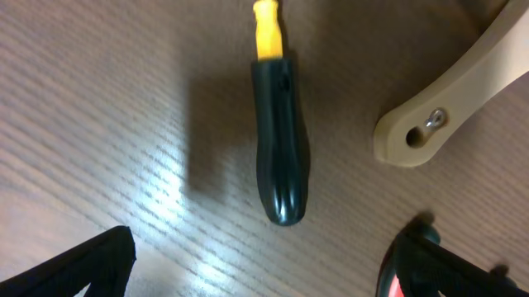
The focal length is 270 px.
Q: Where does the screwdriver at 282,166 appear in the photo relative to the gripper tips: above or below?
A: Above.
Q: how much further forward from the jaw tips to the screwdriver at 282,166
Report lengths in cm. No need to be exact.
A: 3 cm.
